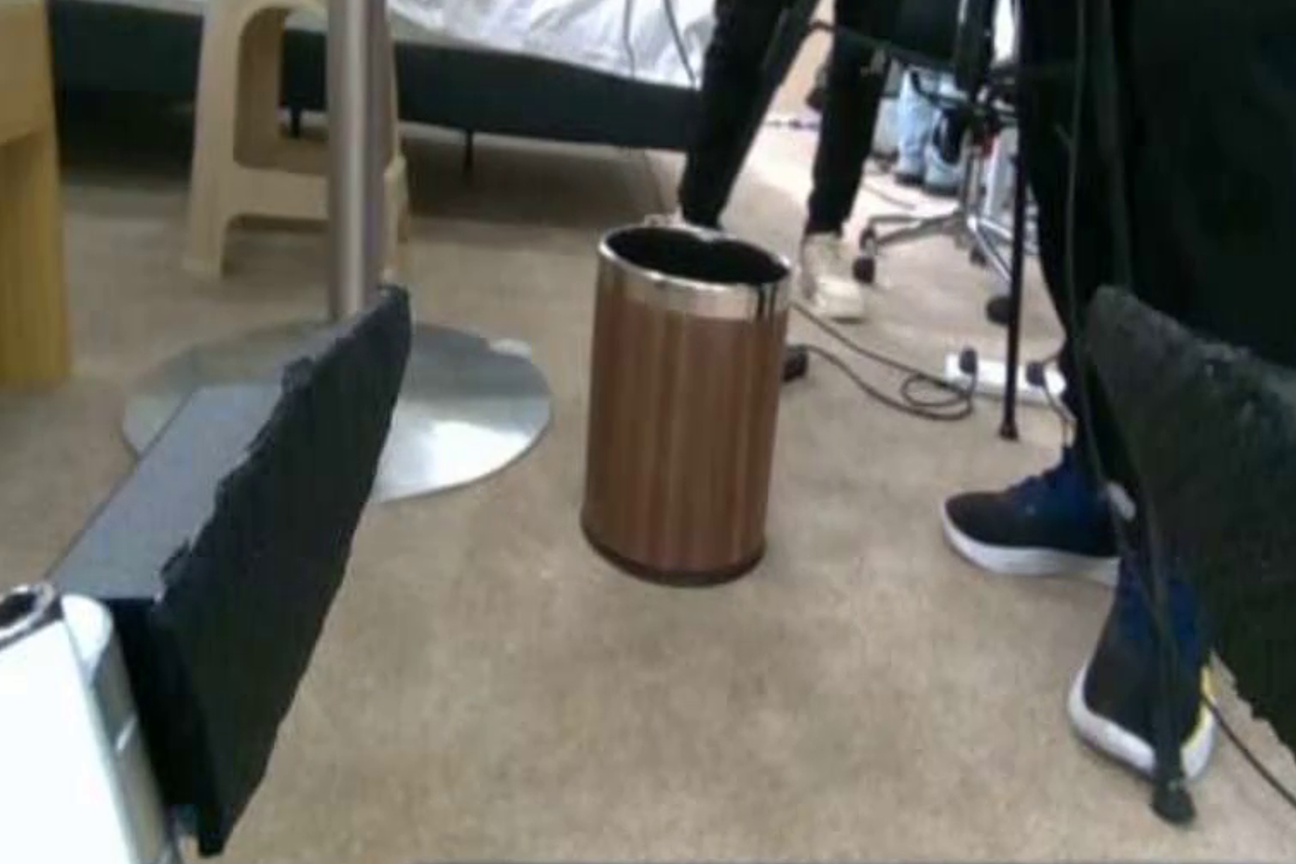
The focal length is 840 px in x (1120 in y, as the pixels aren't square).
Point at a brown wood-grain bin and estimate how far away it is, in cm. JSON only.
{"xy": [688, 426], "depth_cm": 92.3}
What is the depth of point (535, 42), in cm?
229.9
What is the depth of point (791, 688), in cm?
83.6
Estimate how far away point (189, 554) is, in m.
0.079
